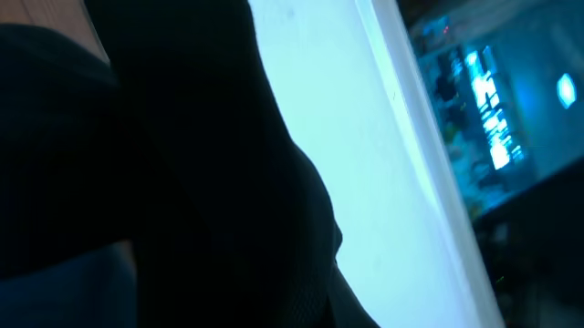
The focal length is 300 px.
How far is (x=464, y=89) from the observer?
1276 millimetres

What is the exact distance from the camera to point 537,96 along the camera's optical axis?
1.243 meters

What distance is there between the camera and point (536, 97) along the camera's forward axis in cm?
124.3

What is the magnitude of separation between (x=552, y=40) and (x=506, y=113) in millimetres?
351

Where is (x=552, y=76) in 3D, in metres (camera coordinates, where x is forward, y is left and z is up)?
(1.236, -1.088, 0.370)

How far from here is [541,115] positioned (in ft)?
4.058

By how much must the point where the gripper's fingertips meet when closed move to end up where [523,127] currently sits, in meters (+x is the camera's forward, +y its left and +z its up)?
(1.149, -0.973, 0.193)

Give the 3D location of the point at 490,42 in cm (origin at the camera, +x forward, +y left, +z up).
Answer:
(126.0, -84.3, 52.6)

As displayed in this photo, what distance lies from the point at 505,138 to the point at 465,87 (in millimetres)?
274

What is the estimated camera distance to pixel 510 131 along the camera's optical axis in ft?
4.105

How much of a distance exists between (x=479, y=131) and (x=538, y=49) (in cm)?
41.9

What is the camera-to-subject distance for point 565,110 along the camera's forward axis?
4.011 ft

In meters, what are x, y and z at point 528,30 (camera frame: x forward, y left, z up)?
(1.243, -0.994, 0.569)

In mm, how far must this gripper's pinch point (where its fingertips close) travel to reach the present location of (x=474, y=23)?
1540

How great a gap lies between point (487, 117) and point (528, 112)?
6.47 inches

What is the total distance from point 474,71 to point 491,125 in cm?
24.4

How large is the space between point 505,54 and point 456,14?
27.3cm

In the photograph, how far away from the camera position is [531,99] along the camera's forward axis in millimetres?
1246

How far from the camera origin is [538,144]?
1.233 metres

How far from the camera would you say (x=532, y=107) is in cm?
124.4
